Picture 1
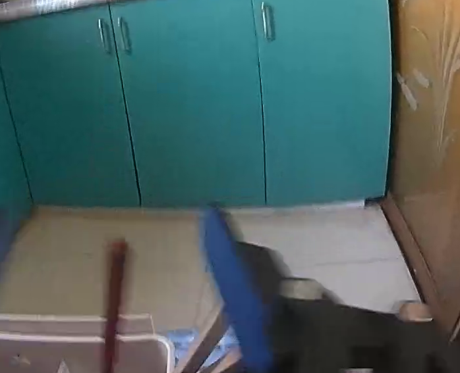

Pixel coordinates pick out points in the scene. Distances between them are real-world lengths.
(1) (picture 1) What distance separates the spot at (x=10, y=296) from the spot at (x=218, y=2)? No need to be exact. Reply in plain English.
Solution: Going straight from the spot at (x=10, y=296) to the spot at (x=218, y=2) covers 104cm.
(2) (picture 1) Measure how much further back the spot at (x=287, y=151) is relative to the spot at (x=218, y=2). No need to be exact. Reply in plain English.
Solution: Measured from the camera, the spot at (x=287, y=151) sits behind the spot at (x=218, y=2) by 22cm.
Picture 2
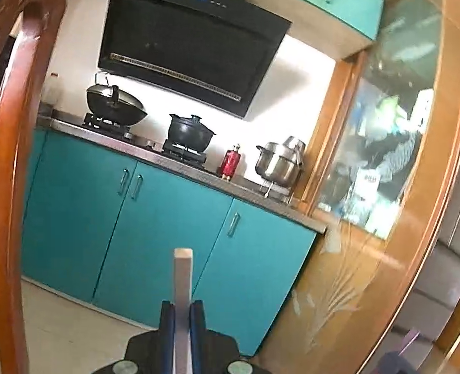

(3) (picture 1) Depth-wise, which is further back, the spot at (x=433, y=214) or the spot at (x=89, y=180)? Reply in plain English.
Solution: For the spot at (x=433, y=214) versus the spot at (x=89, y=180), the deeper object is the spot at (x=89, y=180).
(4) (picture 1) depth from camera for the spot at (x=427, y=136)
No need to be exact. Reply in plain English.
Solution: From where the picture was taken, the spot at (x=427, y=136) is about 99cm away.
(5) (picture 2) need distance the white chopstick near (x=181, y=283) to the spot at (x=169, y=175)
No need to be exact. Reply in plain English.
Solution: The distance of the white chopstick near (x=181, y=283) from the spot at (x=169, y=175) is about 112cm.
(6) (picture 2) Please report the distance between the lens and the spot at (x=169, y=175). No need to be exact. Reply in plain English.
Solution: The range from the camera to the spot at (x=169, y=175) is 121cm.
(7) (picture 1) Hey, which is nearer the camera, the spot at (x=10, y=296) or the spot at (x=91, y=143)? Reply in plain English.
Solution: Between the spot at (x=10, y=296) and the spot at (x=91, y=143), the one that comes first in depth is the spot at (x=10, y=296).
